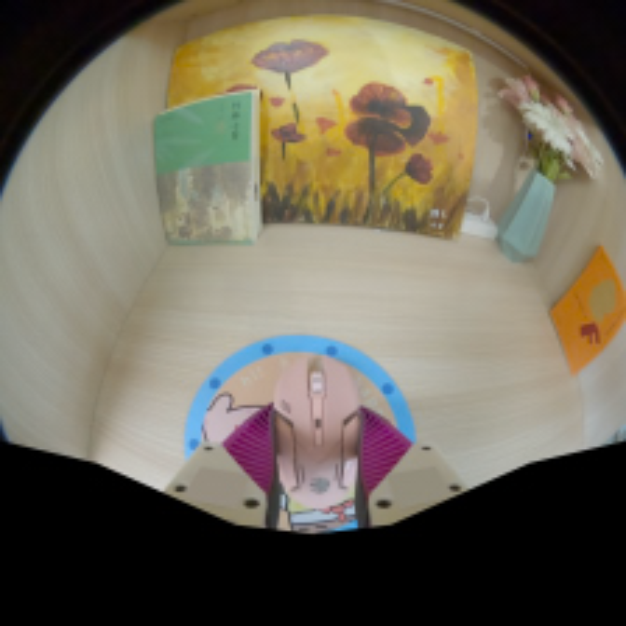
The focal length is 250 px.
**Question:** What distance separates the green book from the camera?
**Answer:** 0.260 m

